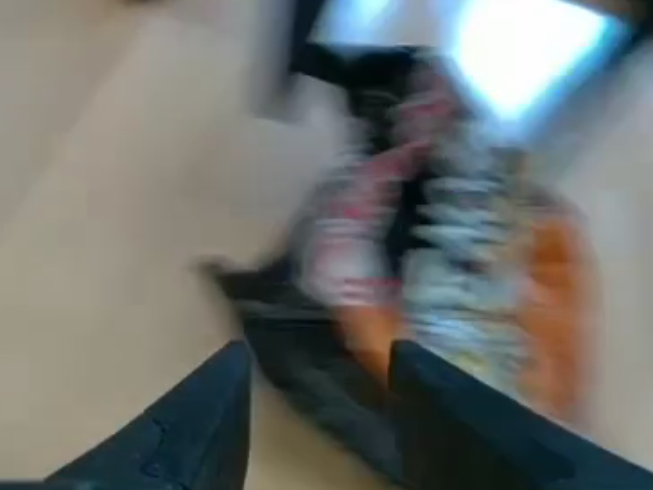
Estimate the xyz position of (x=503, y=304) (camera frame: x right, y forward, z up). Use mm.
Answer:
(47, 164, -16)

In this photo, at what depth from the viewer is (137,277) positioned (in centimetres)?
17.7

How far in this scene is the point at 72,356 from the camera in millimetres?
156

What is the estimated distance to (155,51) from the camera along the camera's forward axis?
24.4 centimetres

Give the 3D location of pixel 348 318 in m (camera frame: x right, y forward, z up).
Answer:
(0.005, 0.147, -0.018)

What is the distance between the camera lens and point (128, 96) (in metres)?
0.224

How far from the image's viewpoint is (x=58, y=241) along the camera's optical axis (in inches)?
6.93

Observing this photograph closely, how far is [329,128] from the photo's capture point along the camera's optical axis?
0.817 feet

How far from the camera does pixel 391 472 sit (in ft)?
0.499

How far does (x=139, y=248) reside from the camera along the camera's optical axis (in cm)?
18.4

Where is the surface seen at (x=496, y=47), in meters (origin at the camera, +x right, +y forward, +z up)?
(0.092, 0.333, 0.108)

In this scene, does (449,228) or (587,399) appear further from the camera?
(587,399)

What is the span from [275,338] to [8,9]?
0.632 feet

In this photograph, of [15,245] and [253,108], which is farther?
[253,108]

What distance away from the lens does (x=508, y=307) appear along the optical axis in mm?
164

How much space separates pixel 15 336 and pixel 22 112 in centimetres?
9.2

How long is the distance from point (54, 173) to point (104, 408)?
0.284ft

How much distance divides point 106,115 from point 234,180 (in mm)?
55

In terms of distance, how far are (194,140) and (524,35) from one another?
0.228 metres

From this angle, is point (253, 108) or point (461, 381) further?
point (253, 108)

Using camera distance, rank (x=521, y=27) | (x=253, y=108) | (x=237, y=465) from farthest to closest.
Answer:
(x=521, y=27) > (x=253, y=108) > (x=237, y=465)

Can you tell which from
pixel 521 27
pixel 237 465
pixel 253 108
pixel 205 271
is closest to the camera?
pixel 237 465

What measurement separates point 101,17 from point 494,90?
0.632 feet
